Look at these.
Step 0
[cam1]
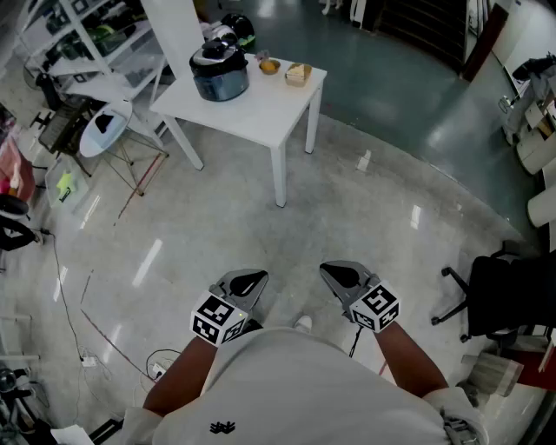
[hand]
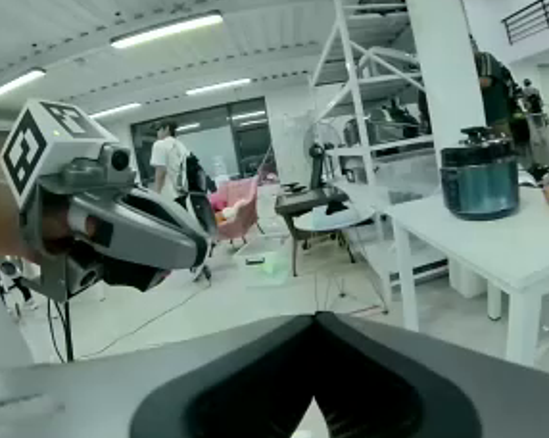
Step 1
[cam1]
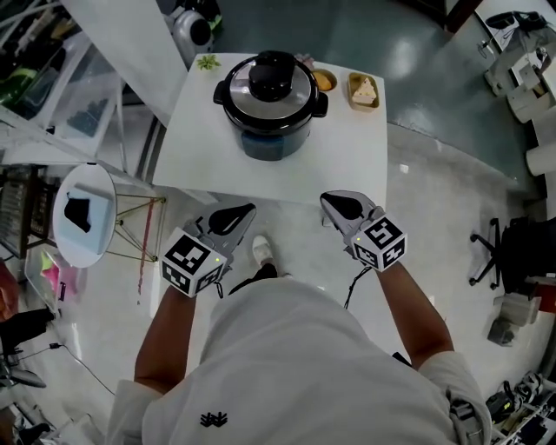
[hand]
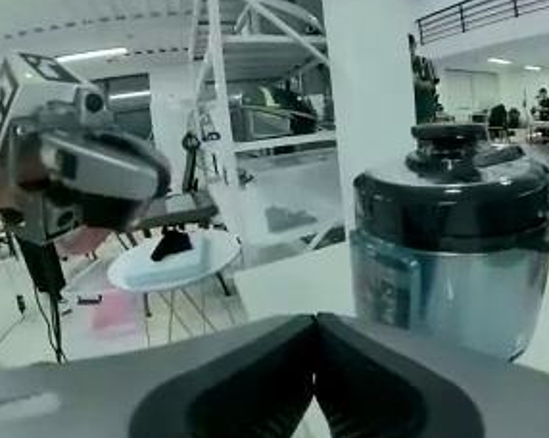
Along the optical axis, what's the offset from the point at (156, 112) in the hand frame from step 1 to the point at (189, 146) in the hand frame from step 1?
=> about -8.1 ft
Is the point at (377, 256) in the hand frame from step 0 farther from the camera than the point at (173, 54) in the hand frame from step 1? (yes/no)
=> no
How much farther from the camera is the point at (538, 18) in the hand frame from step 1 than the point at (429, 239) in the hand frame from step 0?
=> 8.3 ft
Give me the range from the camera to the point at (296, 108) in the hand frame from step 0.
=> about 18.9 ft
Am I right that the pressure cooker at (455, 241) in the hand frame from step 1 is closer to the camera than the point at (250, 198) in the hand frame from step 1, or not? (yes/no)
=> yes
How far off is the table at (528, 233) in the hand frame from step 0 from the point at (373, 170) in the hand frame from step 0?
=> about 4.1 ft
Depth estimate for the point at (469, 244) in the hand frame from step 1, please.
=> about 0.8 ft
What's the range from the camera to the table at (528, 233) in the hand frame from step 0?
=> about 2.0 ft
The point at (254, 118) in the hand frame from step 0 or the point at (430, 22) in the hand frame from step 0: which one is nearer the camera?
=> the point at (430, 22) in the hand frame from step 0
